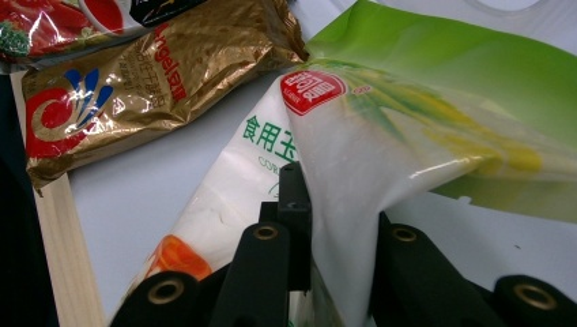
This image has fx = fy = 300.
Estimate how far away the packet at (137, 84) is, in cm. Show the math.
Actual size ≈ 16.8 cm
Edge pixels: (27, 133), (293, 17)
Size in the image = √((293 − 27)² + (133 − 17)²) = 290 px
Distance = focal length × actual size ÷ size in the image = 300 × 16.8 ÷ 290 = 17.4 cm
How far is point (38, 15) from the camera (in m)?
0.20
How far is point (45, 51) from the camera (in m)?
0.20
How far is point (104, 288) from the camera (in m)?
0.16
